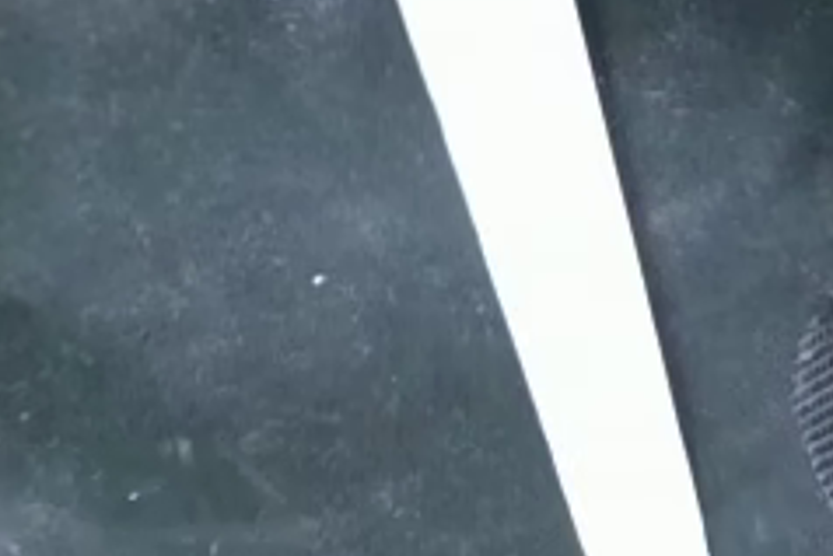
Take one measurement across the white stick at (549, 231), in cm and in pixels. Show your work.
Physical size ≈ 1.7 cm
Endpoints: (481, 251), (629, 209)
Apparent size = √((629 - 481)² + (251 - 209)²) = 154 px
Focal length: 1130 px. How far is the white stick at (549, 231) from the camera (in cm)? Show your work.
Depth = focal length · physical size / apparent size = 1130 · 1.7 / 154 = 12.5 cm
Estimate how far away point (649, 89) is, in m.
0.119
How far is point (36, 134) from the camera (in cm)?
11.2
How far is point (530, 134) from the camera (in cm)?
12.0
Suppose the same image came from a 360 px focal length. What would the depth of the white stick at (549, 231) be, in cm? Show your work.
Depth = focal length · physical size / apparent size = 360 · 1.7 / 154 = 4.0 cm
